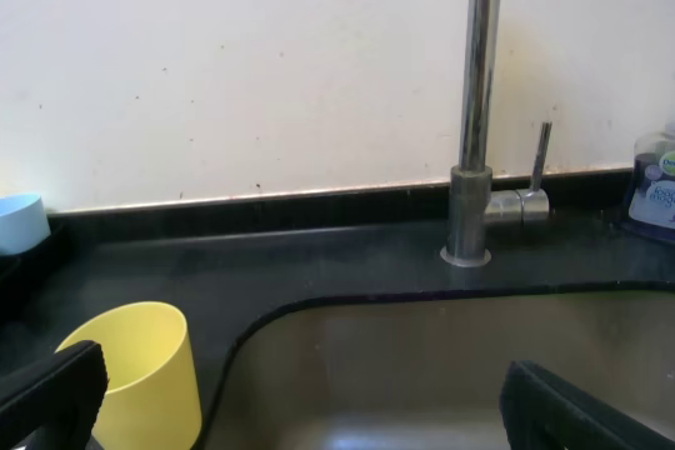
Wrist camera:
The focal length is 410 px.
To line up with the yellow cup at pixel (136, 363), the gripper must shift left.
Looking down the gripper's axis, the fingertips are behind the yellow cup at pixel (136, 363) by 12.9 centimetres.
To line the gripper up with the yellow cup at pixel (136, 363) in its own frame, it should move 11.6 centimetres left and 13.5 centimetres down.
